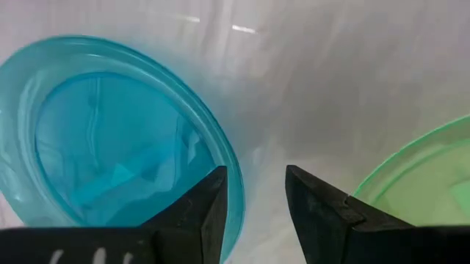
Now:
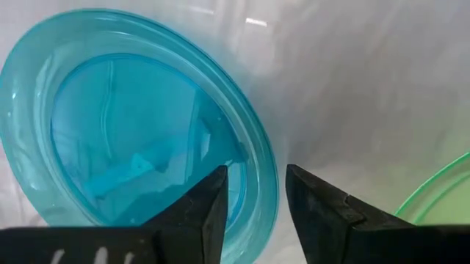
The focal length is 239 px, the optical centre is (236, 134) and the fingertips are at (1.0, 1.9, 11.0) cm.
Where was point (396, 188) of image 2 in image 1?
[355, 177]
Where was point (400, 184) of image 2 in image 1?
[358, 173]
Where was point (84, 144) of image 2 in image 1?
[70, 155]
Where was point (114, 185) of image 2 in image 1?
[101, 193]
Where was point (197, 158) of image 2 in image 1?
[183, 162]
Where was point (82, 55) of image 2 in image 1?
[64, 75]
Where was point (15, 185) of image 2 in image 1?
[1, 197]
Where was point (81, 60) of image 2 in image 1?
[63, 79]
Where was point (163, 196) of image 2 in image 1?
[149, 202]
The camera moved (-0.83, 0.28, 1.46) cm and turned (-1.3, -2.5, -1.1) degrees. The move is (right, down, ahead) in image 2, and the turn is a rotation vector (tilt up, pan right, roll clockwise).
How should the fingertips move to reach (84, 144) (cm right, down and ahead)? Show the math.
In image 1: (70, 155)
Lens distortion: small
With the camera's turn undone = (70, 155) rotated by (1.3, 2.5, 1.1) degrees = (85, 146)
Parallax in y = 146 - 144 = 2 px, too small to triangulate
Depth by eye: about 14.1 cm
Right of the camera = (x - centre x) * depth / focal length = (84 - 236) * 14.1 / 239 = -9.0 cm
Down from the camera = (y - centre y) * depth / focal length = (144 - 134) * 14.1 / 239 = 0.6 cm
Offset = (right, down, depth) - fingertips = (-9.0, 0.6, 14.1) - (1.0, 1.9, 11.0) = (-10.0, -1.3, 3.1) cm
Between the fingers? no
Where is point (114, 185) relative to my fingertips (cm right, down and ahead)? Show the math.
In image 1: (101, 193)
Lens distortion: small
With the camera's turn undone = (101, 193) rotated by (1.3, 2.5, 1.1) degrees = (114, 184)
Parallax in y = 184 - 185 = -1 px, too small to triangulate
Depth by eye: about 14.5 cm
Right of the camera = (x - centre x) * depth / focal length = (114 - 236) * 14.5 / 239 = -7.4 cm
Down from the camera = (y - centre y) * depth / focal length = (185 - 134) * 14.5 / 239 = 3.1 cm
Offset = (right, down, depth) - fingertips = (-7.4, 3.1, 14.5) - (1.0, 1.9, 11.0) = (-8.4, 1.2, 3.5) cm
Between the fingers? no
